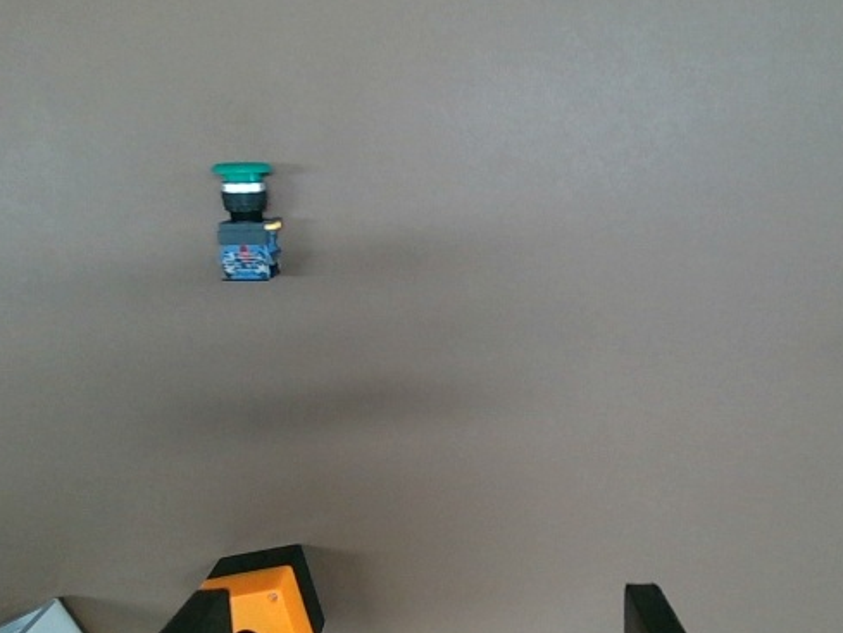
Which side edge of the image is the button at x=247, y=223 close to, right or left?
Options: left | right
Answer:
left
If the photo is rotated 90 degrees clockwise, which ends up farther right: the button at x=247, y=223 or the orange cube at x=271, y=620?
Options: the button | the orange cube
Answer:
the button
If this image is rotated 90 degrees clockwise, would the button at x=247, y=223 end up below or above the gripper?
Options: above | below
Answer:
above
